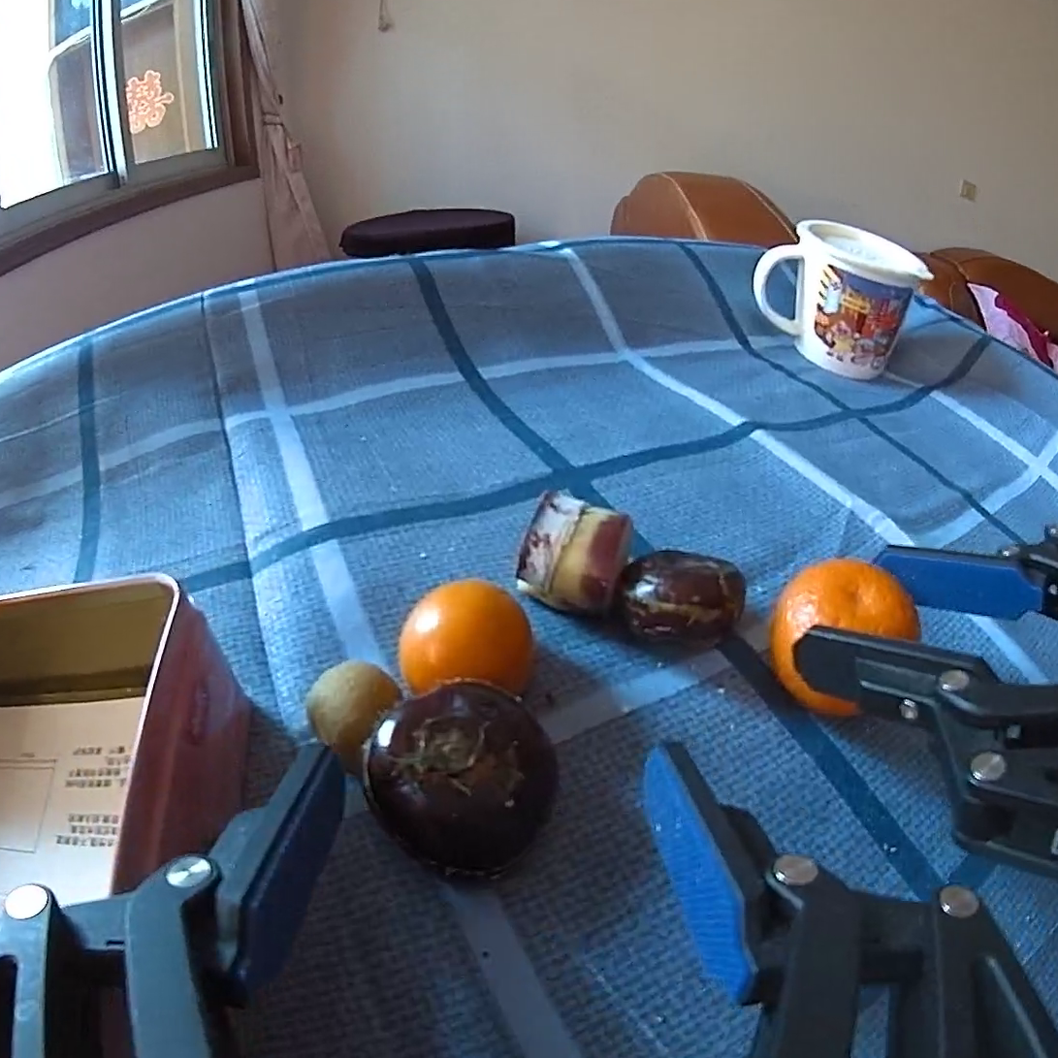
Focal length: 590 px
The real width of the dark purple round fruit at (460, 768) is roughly 4.2 centimeters.
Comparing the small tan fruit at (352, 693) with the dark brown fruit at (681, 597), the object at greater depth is the dark brown fruit.
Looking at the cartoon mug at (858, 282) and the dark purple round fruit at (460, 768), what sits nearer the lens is the dark purple round fruit.
